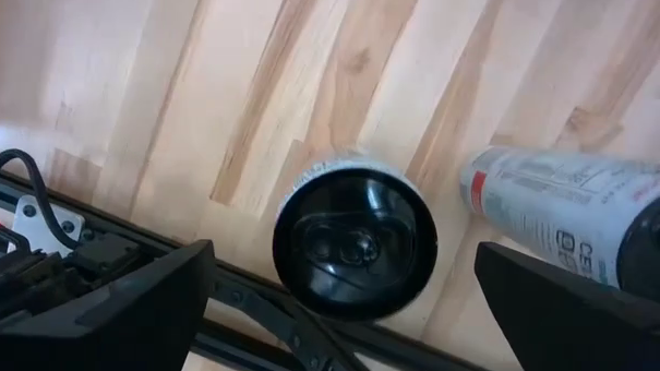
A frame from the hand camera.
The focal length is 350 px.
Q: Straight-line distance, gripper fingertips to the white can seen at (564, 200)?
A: 10.1 centimetres
